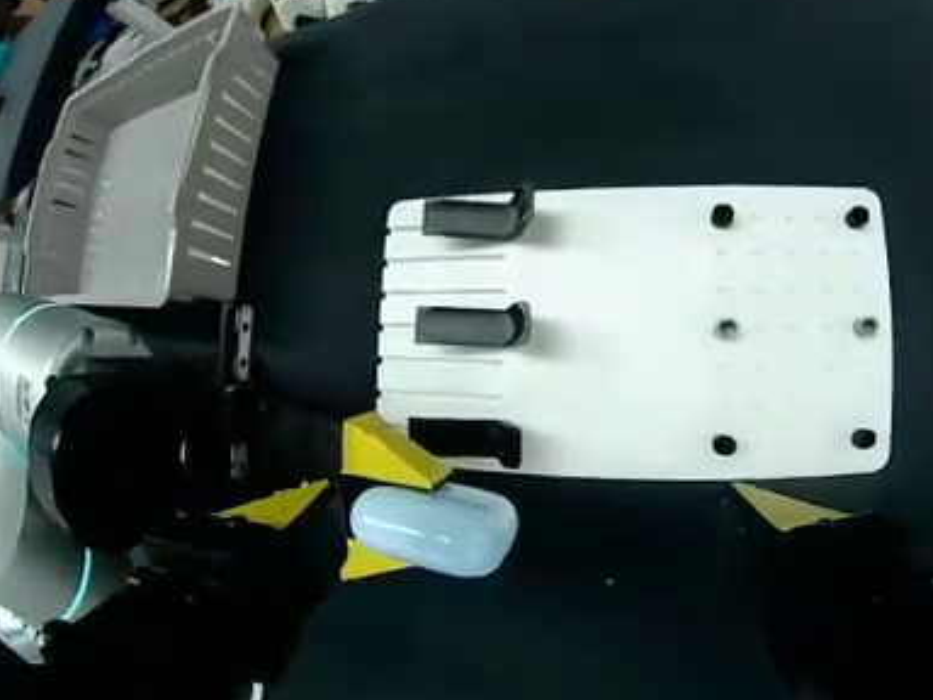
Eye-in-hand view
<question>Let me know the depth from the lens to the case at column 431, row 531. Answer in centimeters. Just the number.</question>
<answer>14.6</answer>
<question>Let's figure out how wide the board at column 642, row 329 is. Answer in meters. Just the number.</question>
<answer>0.158</answer>
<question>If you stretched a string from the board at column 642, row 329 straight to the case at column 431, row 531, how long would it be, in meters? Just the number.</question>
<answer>0.161</answer>
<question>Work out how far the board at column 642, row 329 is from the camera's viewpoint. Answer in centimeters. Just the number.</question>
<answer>26.7</answer>
